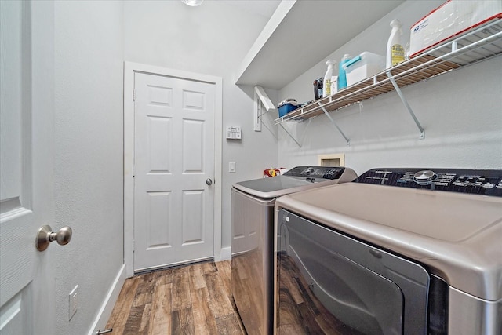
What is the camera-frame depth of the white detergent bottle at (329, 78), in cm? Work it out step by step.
Edge pixels: (330, 59), (325, 97)
Real size across the view ≈ 27.5 cm
Apparent size = √((330 − 325)² + (97 − 59)²) = 38 px
Focal length ≈ 200 px
Depth = focal length × real size ÷ apparent size = 200 × 27.5 ÷ 38 = 144.7 cm
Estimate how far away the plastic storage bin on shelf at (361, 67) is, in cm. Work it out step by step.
Edge pixels: (345, 74), (384, 57)
Real size across the view ≈ 24.1 cm
Apparent size = √((384 − 345)² + (74 − 57)²) = 43 px
Depth = focal length × real size ÷ apparent size = 200 × 24.1 ÷ 43 = 112.1 cm
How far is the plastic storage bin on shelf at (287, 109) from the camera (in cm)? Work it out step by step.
Edge pixels: (278, 116), (300, 105)
Real size across the view ≈ 24.1 cm
Apparent size = √((300 − 278)² + (116 − 105)²) = 25 px
Depth = focal length × real size ÷ apparent size = 200 × 24.1 ÷ 25 = 192.8 cm
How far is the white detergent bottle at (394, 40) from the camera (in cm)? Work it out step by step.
Edge pixels: (396, 19), (394, 66)
Real size across the view ≈ 23.4 cm
Apparent size = √((396 − 394)² + (66 − 19)²) = 47 px
Depth = focal length × real size ÷ apparent size = 200 × 23.4 ÷ 47 = 99.6 cm
